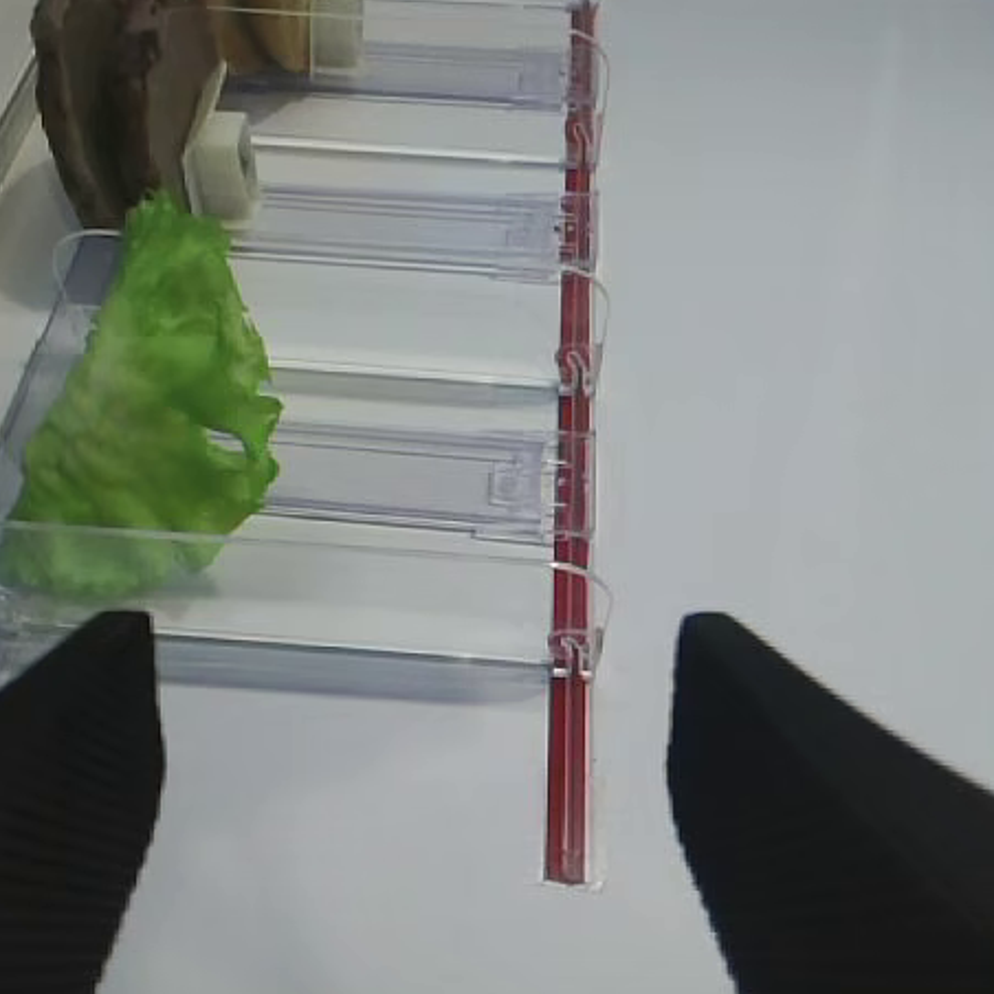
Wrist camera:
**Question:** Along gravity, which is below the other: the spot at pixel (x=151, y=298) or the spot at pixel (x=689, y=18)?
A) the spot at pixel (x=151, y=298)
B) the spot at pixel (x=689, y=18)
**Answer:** B

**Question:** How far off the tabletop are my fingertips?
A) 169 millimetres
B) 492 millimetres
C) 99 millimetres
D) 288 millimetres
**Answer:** A

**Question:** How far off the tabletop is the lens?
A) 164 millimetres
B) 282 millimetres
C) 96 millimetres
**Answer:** B

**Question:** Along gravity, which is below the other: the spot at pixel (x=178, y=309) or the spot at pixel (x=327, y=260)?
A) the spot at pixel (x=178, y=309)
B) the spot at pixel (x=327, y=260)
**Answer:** B

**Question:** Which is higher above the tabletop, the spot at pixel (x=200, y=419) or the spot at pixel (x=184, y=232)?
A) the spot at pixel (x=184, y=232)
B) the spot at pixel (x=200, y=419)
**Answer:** A

